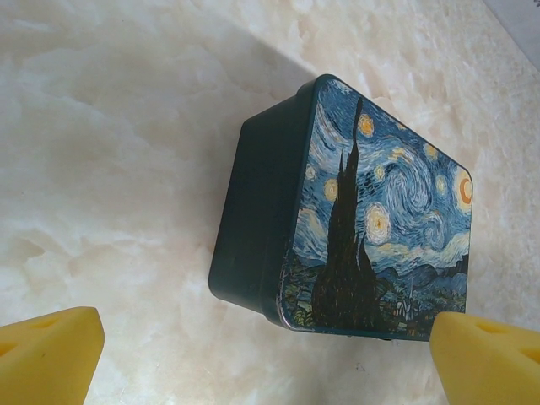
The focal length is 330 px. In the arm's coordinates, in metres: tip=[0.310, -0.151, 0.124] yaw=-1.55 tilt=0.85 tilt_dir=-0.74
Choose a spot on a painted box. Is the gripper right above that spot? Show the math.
Painted box: pixel (346, 225)
Where the gripper would land: (142, 286)
Gap right in the picture ≈ 0.077 m
Gap up in the picture ≈ 0.033 m
Picture right, in the arm's axes = (cos(yaw), sin(yaw)) = (cos(-1.55), sin(-1.55)) = (0.021, -1.000)
Picture up, in the arm's axes = (-sin(yaw), cos(yaw)) = (1.000, 0.021)
Move = gap right × picture right + gap up × picture up = 0.077 × (0.021, -1.000) + 0.033 × (1.000, 0.021) = (0.035, -0.076) m
Goal = tip + move = (0.310, -0.151) + (0.035, -0.076) = (0.345, -0.227) m
Distance to move = √(0.035² + (-0.076)²) = 0.084 m
Lined up (within 0.02 m)? 0.084 ≥ 0.02, so no
